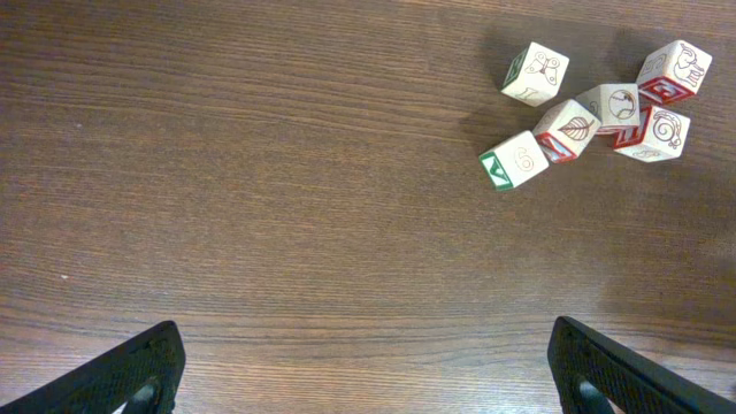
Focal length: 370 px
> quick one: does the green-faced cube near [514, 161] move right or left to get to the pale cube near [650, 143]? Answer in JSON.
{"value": "right"}
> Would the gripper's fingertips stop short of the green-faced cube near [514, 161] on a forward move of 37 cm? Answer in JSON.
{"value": false}
